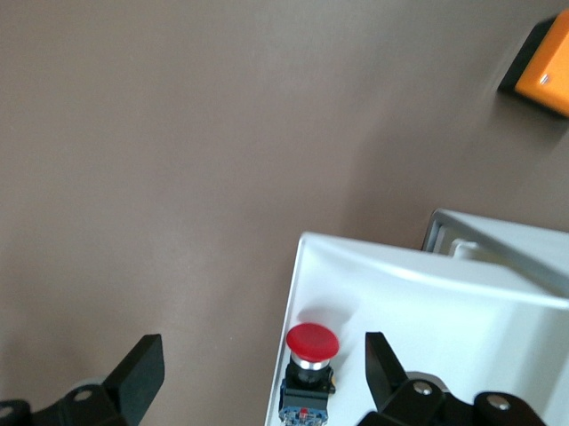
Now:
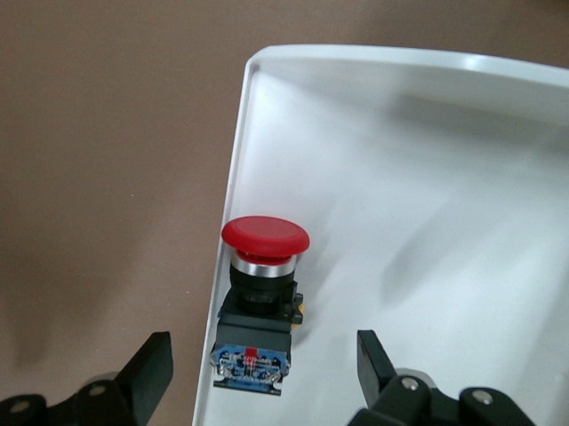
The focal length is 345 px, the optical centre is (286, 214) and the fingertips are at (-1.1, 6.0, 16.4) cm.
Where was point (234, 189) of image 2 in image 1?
[290, 308]
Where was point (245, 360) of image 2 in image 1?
[300, 415]
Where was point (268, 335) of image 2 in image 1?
[314, 400]
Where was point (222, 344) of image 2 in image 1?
[286, 406]
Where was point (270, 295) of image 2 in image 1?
[316, 378]
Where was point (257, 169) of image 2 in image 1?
[305, 293]
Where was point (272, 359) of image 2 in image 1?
[316, 414]
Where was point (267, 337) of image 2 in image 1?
[313, 401]
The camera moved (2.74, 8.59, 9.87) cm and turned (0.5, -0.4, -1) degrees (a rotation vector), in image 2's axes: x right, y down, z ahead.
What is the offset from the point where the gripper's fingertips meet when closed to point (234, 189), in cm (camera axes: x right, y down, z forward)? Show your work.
Match in image 1: (290, 308)
Lens distortion: small
Corrected for the turn = (290, 308) rotated by (-0.5, 0.4, 1) degrees = (291, 311)
Disparity in y = 311 - 189 = 122 px
Pixels from centre = 311 - 214 = 97 px
Depth = (focal length · move down - pixels from centre · move ahead) / disparity = (345 · 8.59 - 97 · 9.87) / 122 = (2963.55 - 957.39) / 122 = 2006.16 / 122 = 16.4 cm
Right of the camera = (x - centre x) · depth / focal length = (234 - 286) · 16.4 / 345 = -2.5 cm
Down from the camera = (y - centre y) · depth / focal length = (189 - 214) · 16.4 / 345 = -1.2 cm
Offset = (right, down, depth) - fingertips = (-2.5, -1.2, 16.4) - (-1.1, 6.0, 16.4) = (-1.4, -7.2, 0.0) cm
Would the fingertips close on that exact spot? no
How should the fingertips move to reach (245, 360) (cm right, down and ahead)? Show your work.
Match in image 1: (300, 415)
Lens distortion: small
Corrected for the turn = (300, 415) rotated by (-0.5, 0.4, 1) degrees = (299, 419)
Disparity in y = 419 - 360 = 59 px
Pixels from centre = 419 - 214 = 205 px
Depth = (focal length · move down - pixels from centre · move ahead) / disparity = (345 · 8.59 - 205 · 9.87) / 59 = (2963.55 - 2023.35) / 59 = 940.2 / 59 = 15.9 cm
Right of the camera = (x - centre x) · depth / focal length = (245 - 286) · 15.9 / 345 = -1.9 cm
Down from the camera = (y - centre y) · depth / focal length = (360 - 214) · 15.9 / 345 = 6.7 cm
Offset = (right, down, depth) - fingertips = (-1.9, 6.7, 15.9) - (-1.1, 6.0, 16.4) = (-0.8, 0.7, -0.5) cm
Would the fingertips close on that exact spot? yes
